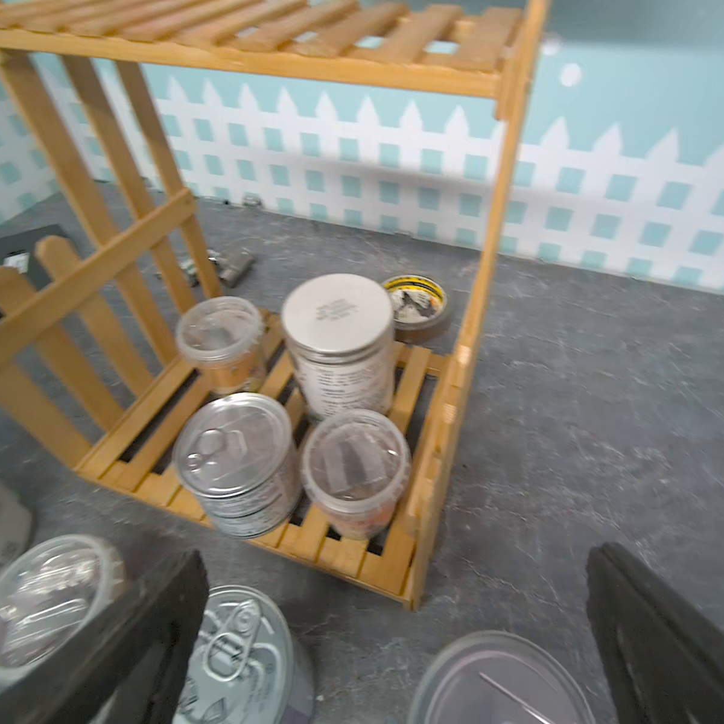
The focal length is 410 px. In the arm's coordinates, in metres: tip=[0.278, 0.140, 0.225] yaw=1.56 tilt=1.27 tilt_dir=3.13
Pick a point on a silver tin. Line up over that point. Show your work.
Silver tin: pixel (236, 461)
Going straight down, the gripper lands at: (395, 718)
Offset right in the picture: about -0.108 m
Offset up in the picture: about 0.113 m
Picture right, in the arm's axes = (cos(yaw), sin(yaw)) = (cos(1.56), sin(1.56)) = (0.011, 1.000)
Picture up, in the arm's axes = (-sin(yaw), cos(yaw)) = (-1.000, 0.011)
Move = offset right * picture right + offset up * picture up = -0.108 * (0.011, 1.000) + 0.113 * (-1.000, 0.011) = (-0.114, -0.107) m
Goal = tip + move = (0.278, 0.140) + (-0.114, -0.107) = (0.164, 0.033) m
Distance to move = sqrt((-0.114)^2 + (-0.107)^2) = 0.156 m
Lined up to begin with (within 0.02 m)? 0.156 >= 0.02, so no
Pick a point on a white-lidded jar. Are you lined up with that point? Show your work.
White-lidded jar: pixel (336, 310)
Going straight down, the gripper lands at: (395, 718)
Offset right in the picture: about -0.047 m
Offset up in the picture: about 0.209 m
Picture right, in the arm's axes = (cos(yaw), sin(yaw)) = (cos(1.56), sin(1.56)) = (0.011, 1.000)
Picture up, in the arm's axes = (-sin(yaw), cos(yaw)) = (-1.000, 0.011)
Move = offset right * picture right + offset up * picture up = -0.047 * (0.011, 1.000) + 0.209 * (-1.000, 0.011) = (-0.210, -0.045) m
Goal = tip + move = (0.278, 0.140) + (-0.210, -0.045) = (0.068, 0.095) m
Distance to move = sqrt((-0.210)^2 + (-0.045)^2) = 0.215 m
Lined up (within 0.02 m)? 0.215 >= 0.02, so no
